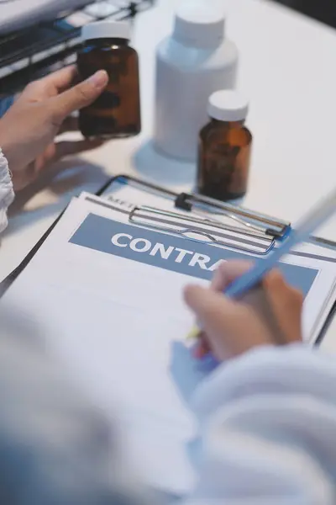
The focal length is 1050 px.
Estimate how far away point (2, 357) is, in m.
0.497
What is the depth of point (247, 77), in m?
0.923
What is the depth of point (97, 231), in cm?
72.0
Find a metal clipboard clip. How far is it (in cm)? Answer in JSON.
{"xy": [212, 209], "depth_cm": 76.1}
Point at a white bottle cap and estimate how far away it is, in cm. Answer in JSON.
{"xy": [107, 30], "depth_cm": 75.2}
